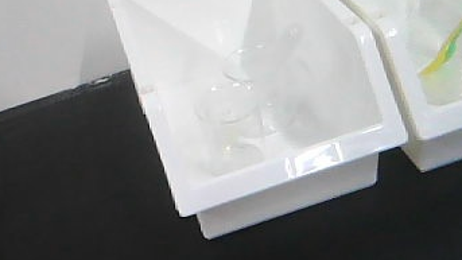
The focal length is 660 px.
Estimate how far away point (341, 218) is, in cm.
46.3
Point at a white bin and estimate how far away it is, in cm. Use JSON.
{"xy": [183, 18], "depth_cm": 59.8}
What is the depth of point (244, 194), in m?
0.43
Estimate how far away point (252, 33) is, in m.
0.61
